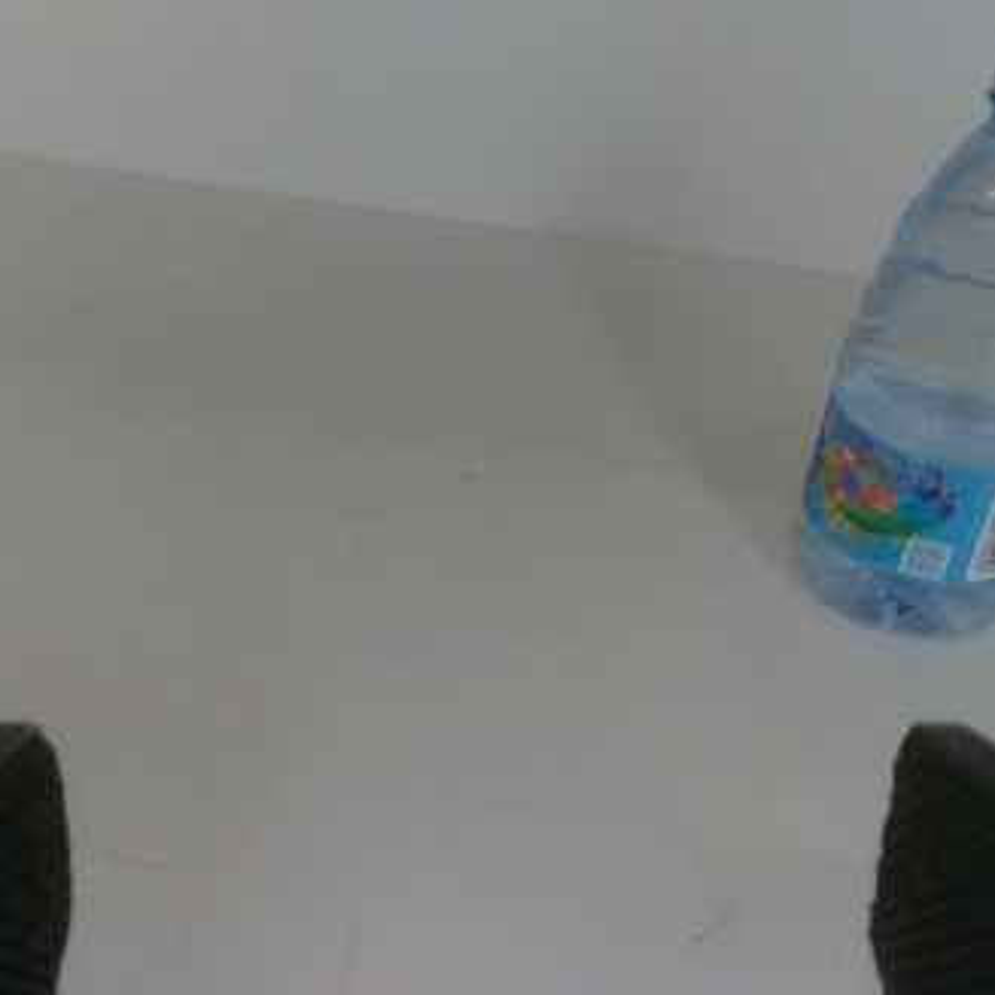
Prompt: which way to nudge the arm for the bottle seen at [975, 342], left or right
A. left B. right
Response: B

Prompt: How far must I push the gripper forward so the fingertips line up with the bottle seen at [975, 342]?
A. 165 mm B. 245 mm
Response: B

